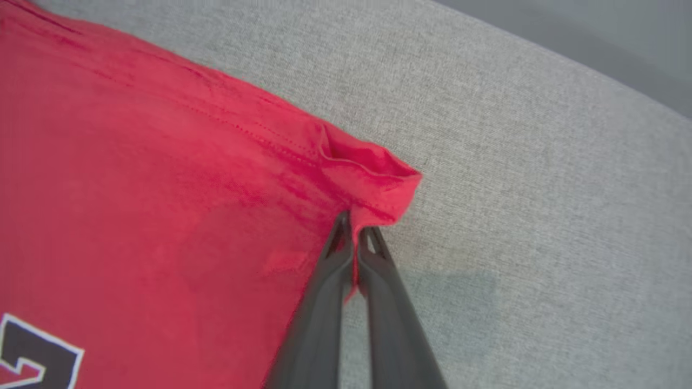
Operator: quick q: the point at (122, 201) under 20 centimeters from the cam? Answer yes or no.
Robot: yes
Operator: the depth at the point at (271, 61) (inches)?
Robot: roughly 4.8 inches
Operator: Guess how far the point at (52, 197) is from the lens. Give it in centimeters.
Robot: roughly 11.1 centimeters
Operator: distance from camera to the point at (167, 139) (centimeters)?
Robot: roughly 11.7 centimeters
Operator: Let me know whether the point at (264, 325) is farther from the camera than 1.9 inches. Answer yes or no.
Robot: yes
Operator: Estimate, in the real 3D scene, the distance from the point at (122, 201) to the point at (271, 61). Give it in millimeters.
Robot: roughly 91 millimeters
